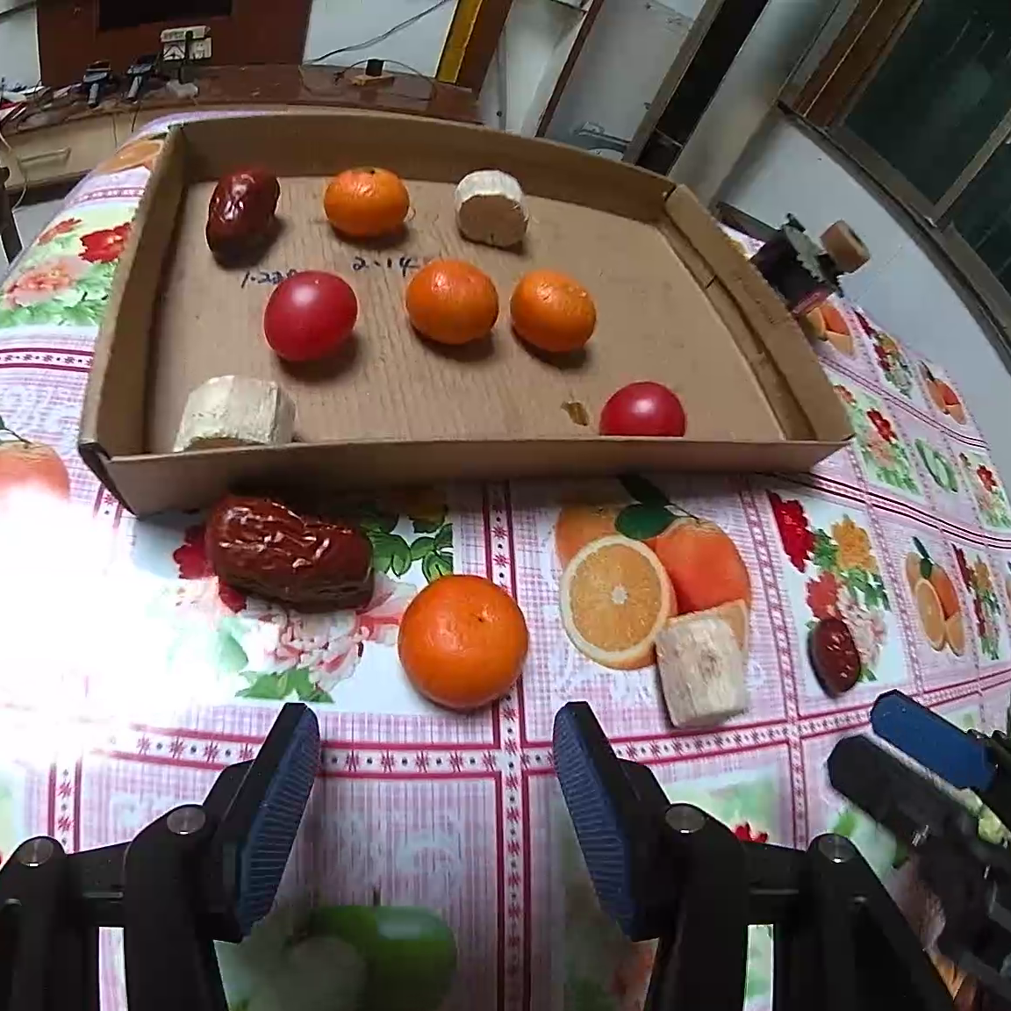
the dark red date near (288, 556) grip opening: 2.3cm
the dark red date near (288, 556) compared to the cardboard tray, nearer: the dark red date
est. length of the dark red date near (288, 556): 4.5cm
